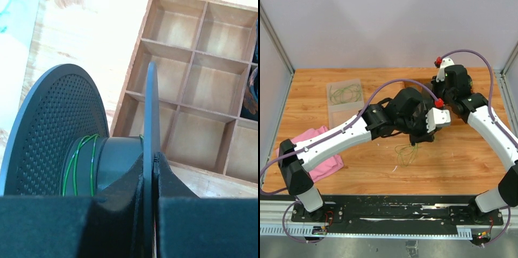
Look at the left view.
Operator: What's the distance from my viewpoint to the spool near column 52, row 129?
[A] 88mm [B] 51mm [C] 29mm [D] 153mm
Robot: D
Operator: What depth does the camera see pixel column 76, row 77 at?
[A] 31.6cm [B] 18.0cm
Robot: B
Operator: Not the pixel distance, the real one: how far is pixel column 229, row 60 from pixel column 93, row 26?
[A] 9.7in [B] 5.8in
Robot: A
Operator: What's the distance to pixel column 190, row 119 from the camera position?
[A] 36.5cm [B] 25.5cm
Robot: A
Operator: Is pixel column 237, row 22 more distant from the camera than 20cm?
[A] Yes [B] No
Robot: A
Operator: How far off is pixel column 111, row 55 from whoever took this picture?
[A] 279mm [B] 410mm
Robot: B
